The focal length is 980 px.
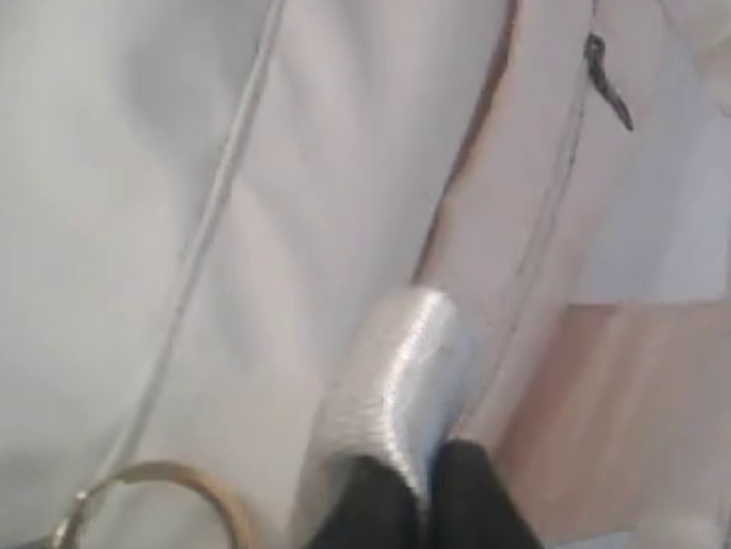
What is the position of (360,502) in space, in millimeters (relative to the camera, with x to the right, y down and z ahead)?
(0, 22, 98)

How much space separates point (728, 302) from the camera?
0.39m

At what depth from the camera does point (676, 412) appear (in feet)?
1.23

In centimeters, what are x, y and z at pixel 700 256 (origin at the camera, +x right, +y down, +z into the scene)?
(13.5, -0.7, 39.1)

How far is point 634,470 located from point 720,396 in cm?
4.6

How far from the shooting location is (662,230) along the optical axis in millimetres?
390

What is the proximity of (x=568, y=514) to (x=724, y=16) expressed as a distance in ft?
0.72

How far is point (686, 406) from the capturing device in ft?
1.23

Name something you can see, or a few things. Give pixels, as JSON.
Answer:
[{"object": "satin strap", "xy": [396, 366]}]

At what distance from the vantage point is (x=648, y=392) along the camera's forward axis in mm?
374

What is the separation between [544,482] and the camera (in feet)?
1.18

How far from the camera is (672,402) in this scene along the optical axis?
0.37m

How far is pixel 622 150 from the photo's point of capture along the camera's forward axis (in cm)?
39.3
